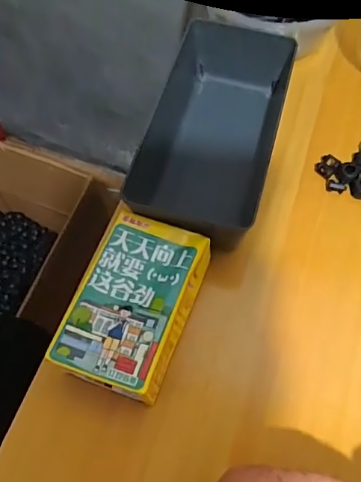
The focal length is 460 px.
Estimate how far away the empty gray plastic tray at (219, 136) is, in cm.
35.9
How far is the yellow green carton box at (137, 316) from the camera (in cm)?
29.6
